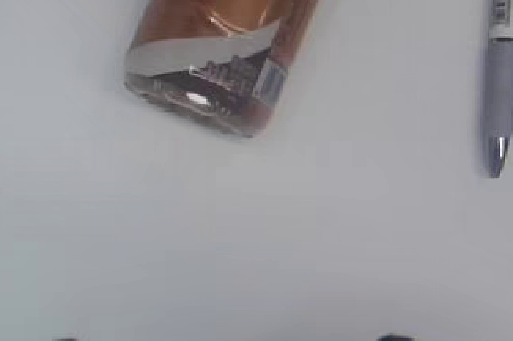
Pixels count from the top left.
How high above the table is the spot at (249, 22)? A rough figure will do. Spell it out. six centimetres
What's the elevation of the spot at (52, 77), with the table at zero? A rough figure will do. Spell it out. zero centimetres
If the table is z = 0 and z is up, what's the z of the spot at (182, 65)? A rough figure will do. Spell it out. six centimetres
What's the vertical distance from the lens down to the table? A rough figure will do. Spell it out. thirty-two centimetres
